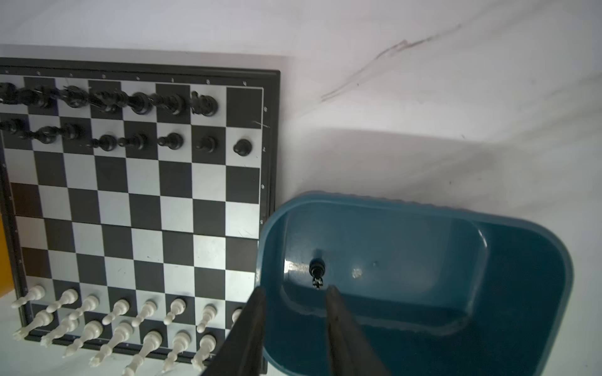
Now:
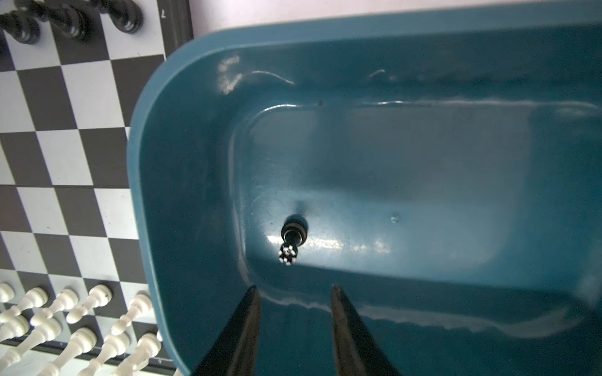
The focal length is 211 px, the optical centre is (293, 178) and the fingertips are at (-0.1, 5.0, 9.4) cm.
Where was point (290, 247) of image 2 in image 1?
[319, 279]
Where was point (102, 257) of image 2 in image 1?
[186, 279]
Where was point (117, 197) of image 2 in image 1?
[208, 241]
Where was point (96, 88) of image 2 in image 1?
[212, 177]
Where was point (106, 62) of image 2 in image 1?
[222, 165]
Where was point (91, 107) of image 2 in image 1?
[205, 187]
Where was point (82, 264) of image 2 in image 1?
[168, 284]
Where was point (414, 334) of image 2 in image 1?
[384, 333]
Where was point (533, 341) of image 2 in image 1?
[444, 337]
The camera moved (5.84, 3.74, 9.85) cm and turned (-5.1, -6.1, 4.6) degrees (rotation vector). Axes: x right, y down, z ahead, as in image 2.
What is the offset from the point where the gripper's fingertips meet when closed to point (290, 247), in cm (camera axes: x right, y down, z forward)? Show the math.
Same point in image 1: (319, 279)
Lens distortion: small
With the camera's turn undone = (319, 279) rotated by (5.1, 6.1, -4.6) degrees = (348, 255)
Parallax in x = 348 - 290 = 58 px
Pixels from centre = 348 - 293 = 55 px
Depth = (focal length * move right - pixels from centre * move ahead) / parallax = (211 * 5.84 - 55 * 9.85) / 58 = (1232.24 - 541.75) / 58 = 690.49 / 58 = 11.9 cm
Right of the camera ≈ -0.2 cm
Down from the camera ≈ 3.7 cm
From the fingertips = (right, down, depth) - fingertips = (-0.2, 3.7, 11.9) - (-0.1, 5.0, 9.4) = (-0.1, -1.3, 2.5) cm
Is that point where the fingertips would close? no
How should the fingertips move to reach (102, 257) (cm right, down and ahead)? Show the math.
Same point in image 1: (186, 279)
Lens distortion: small
With the camera's turn undone = (186, 279) rotated by (5.1, 6.1, -4.6) degrees = (223, 260)
Parallax in x = 223 - 102 = 121 px
Pixels from centre = 223 - 293 = -70 px
Depth = (focal length * move right - pixels from centre * move ahead) / parallax = (211 * 5.84 - (-70) * 9.85) / 121 = (1232.24 - (-689.5)) / 121 = 1921.74 / 121 = 15.9 cm
Right of the camera ≈ -14.4 cm
Down from the camera ≈ 5.7 cm
From the fingertips = (right, down, depth) - fingertips = (-14.4, 5.7, 15.9) - (-0.1, 5.0, 9.4) = (-14.3, 0.7, 6.5) cm
Is that point where the fingertips would close? no
